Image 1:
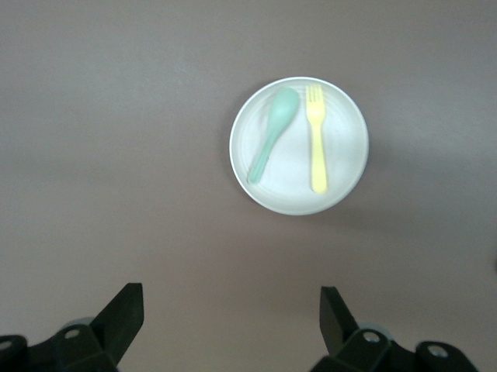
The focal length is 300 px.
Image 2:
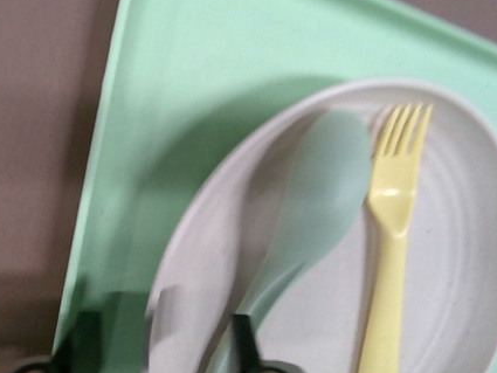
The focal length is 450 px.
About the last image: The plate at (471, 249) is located 168 mm from the end effector's fingertips.
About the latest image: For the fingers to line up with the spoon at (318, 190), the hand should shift 56 mm right.
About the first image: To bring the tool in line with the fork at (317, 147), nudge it right.
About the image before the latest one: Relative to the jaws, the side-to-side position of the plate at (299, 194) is 86 mm right.
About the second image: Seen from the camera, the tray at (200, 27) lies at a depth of 161 mm.
